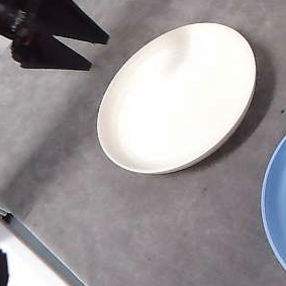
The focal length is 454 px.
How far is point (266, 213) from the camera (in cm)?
38.4
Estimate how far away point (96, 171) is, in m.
0.544
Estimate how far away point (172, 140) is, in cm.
50.2
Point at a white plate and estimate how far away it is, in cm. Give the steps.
Location: (178, 98)
Endpoints: (114, 163), (242, 35)
Apparent size = √((242 − 114)² + (163 − 35)²) = 181 px
True size ≈ 19.6 cm
Distance = focal length × true size ÷ apparent size = 454 × 19.6 ÷ 181 = 49.2 cm
